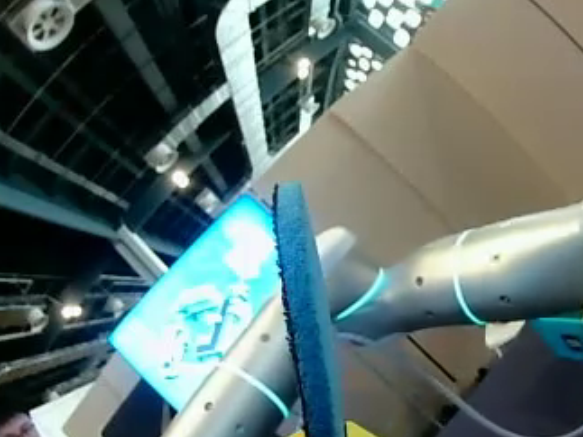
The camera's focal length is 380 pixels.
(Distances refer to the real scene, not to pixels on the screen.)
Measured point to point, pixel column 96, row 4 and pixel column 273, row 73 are 3.56 m apart.
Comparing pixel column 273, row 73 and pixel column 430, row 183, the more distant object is pixel column 273, row 73.
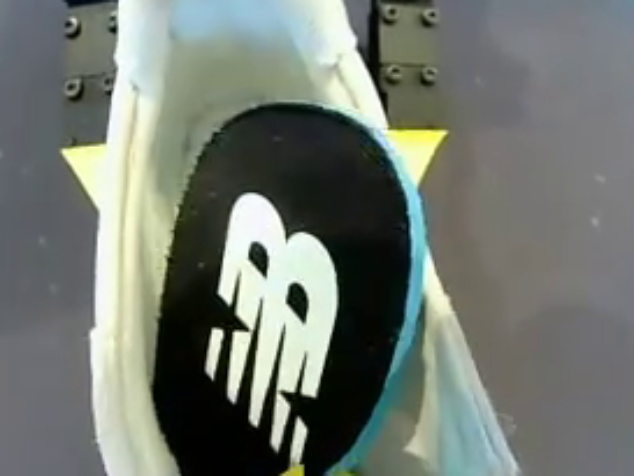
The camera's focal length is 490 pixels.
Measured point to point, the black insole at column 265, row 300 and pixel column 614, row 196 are 0.18 m apart.
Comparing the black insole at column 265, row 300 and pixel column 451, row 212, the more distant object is pixel column 451, row 212.
